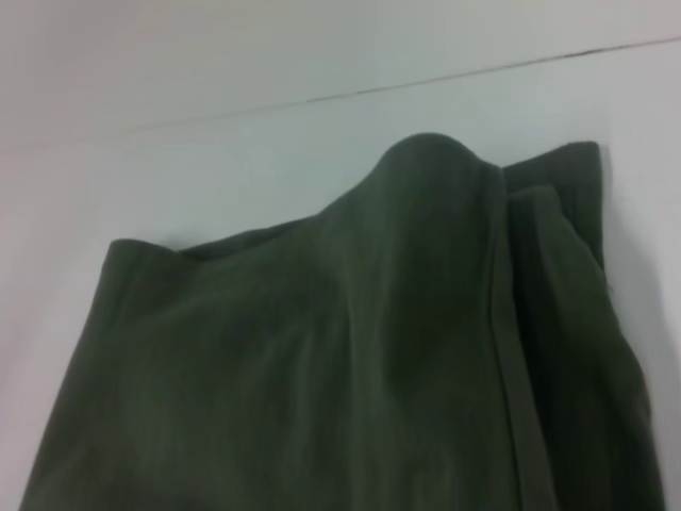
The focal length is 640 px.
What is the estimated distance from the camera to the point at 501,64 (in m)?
0.317

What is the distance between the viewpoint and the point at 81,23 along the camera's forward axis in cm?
55.9

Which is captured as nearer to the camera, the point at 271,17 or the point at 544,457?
the point at 544,457

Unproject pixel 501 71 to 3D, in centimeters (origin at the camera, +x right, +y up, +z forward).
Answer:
(7.5, 9.0, 31.5)

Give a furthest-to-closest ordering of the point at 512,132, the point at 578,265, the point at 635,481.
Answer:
the point at 512,132
the point at 578,265
the point at 635,481

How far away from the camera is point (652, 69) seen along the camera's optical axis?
27.6 cm

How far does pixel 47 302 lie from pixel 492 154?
275 mm

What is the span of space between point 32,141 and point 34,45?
13.7 cm

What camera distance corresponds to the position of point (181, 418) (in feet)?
0.977

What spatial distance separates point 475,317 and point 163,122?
27.7cm

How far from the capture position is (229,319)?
1.028 ft

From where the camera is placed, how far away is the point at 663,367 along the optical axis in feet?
0.716

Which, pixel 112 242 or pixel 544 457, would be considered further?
pixel 112 242

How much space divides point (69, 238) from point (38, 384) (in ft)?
0.322

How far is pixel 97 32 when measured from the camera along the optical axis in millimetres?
537

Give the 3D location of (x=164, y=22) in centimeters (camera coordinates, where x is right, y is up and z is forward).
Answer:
(-13.8, 17.8, 49.3)

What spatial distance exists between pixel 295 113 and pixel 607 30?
167mm

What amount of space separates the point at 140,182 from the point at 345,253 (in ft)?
0.598

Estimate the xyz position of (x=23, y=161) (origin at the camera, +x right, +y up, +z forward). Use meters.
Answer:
(-0.243, 0.073, 0.490)

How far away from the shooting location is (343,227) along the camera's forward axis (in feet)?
0.978

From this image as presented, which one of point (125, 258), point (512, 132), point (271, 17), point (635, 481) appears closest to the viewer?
point (635, 481)

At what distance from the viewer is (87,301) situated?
1.228 ft
